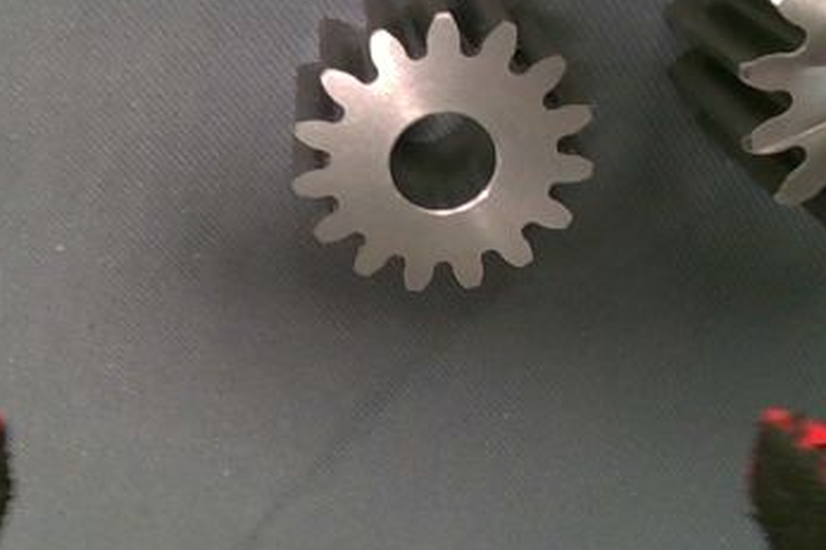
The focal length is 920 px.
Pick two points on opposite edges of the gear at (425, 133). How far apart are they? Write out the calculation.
Actual size: about 4.4 cm
Edges: (322, 30), (524, 232)
Size in pixels = sqrt((524 - 322)^2 + (232 - 30)^2) = 286 px
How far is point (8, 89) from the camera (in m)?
0.149
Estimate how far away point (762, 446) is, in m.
0.095
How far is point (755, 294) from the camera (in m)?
0.165
